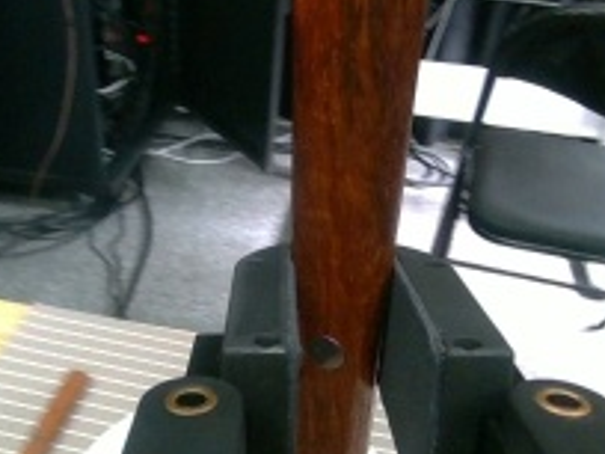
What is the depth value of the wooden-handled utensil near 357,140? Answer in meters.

0.080 m.

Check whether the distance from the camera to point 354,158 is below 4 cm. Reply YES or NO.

NO.

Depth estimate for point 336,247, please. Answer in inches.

Somewhere near 3.4 in.

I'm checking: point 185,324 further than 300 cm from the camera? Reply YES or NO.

NO.

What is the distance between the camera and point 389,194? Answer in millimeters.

The camera is 84 mm from point 389,194.

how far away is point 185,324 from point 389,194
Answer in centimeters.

About 135.9 cm apart.

